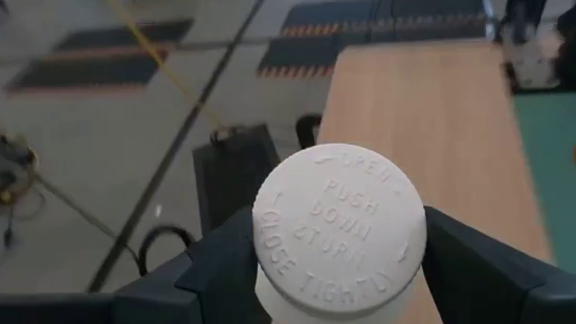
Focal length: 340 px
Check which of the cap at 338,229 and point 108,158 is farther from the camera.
point 108,158
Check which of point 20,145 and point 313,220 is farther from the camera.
point 20,145
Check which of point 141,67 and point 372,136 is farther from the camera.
point 141,67
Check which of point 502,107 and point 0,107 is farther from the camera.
point 0,107
